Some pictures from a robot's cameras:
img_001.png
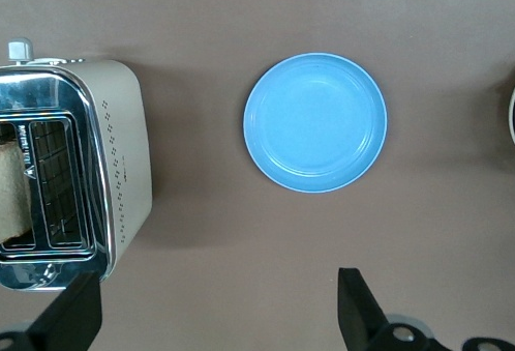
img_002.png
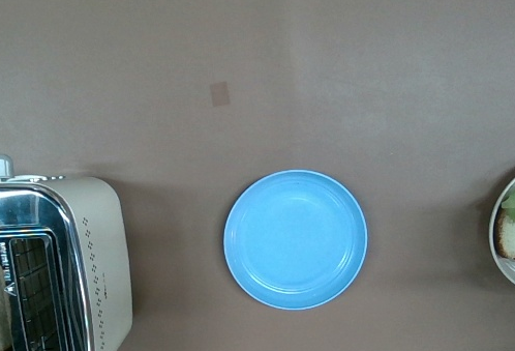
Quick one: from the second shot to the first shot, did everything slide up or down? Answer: Up.
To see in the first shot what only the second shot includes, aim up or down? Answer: Up.
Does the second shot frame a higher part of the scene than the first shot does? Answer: Yes.
